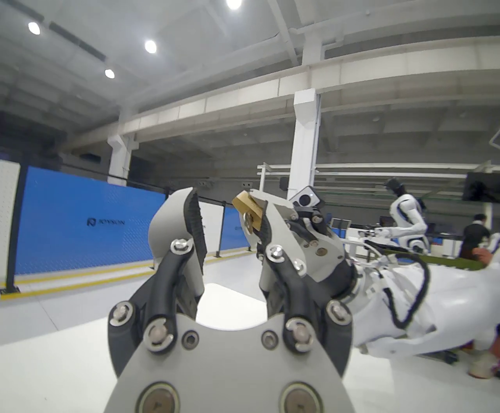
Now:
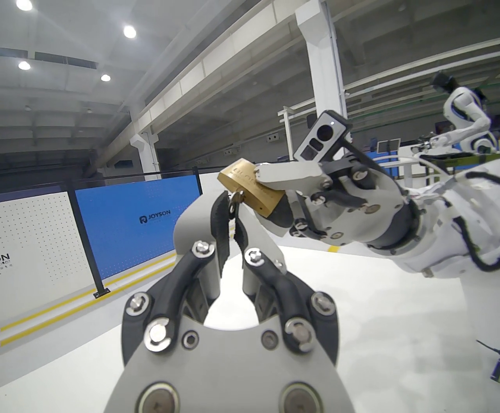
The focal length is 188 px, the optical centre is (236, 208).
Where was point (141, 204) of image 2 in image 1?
[96, 205]
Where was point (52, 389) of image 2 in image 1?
out of view
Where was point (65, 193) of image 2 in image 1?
[17, 165]
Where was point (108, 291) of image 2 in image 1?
[17, 290]
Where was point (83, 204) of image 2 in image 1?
[31, 184]
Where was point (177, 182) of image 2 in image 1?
[142, 194]
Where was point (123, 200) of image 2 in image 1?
[77, 194]
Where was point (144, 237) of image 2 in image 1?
[84, 241]
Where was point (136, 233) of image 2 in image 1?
[76, 234]
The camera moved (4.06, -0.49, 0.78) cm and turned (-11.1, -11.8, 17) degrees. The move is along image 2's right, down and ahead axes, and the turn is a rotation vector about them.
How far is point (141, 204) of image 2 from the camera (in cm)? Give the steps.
In image 1: (96, 205)
Lens distortion: small
Corrected for the turn = (96, 205) rotated by (11.1, 11.8, -17) degrees = (148, 202)
Shift in x = 148 - 141 = 7 px, too small to triangulate
Depth by eye: about 211.8 cm
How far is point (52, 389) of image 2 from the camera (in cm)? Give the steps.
In image 1: out of view, so can't triangulate
Depth by eye: about 26.7 cm
